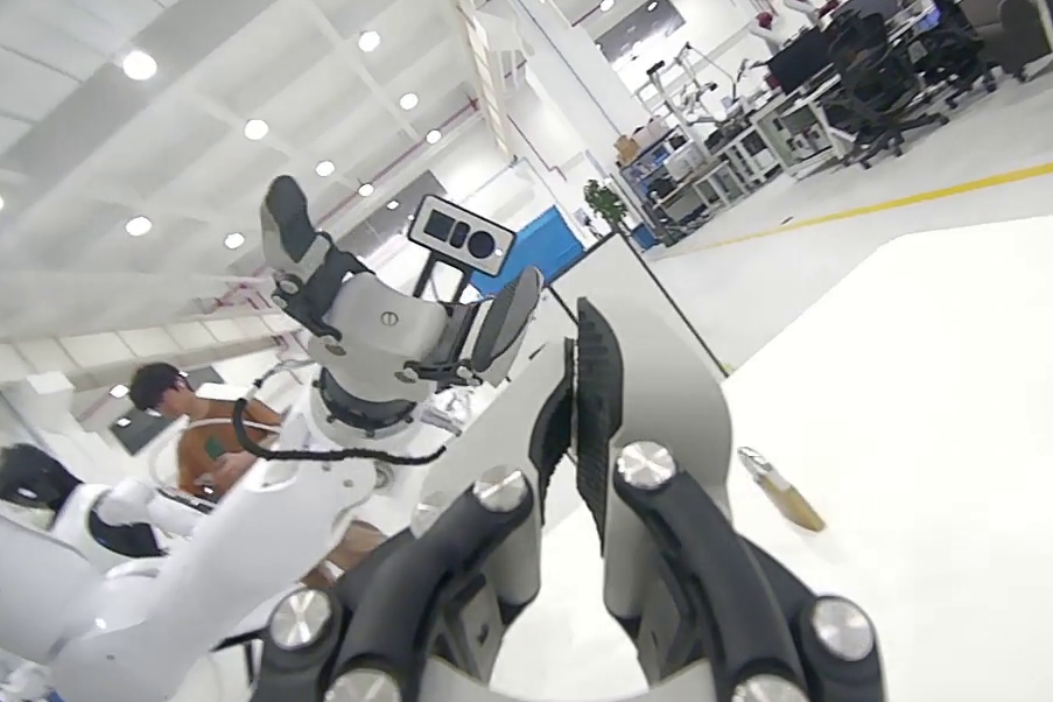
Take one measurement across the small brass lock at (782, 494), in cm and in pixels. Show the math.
Real size: about 6.7 cm
Endpoints: (742, 447), (814, 531)
Apparent size = sqrt((814 - 742)^2 + (531 - 447)^2) = 111 px
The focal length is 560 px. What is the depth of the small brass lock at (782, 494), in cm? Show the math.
Depth = focal length * real size / apparent size = 560 * 6.7 / 111 = 33.8 cm
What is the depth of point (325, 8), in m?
4.490
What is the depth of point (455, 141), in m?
7.133
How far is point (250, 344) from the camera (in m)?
6.355
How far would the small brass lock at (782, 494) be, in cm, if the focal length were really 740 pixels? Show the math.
Depth = focal length * real size / apparent size = 740 * 6.7 / 111 = 44.7 cm
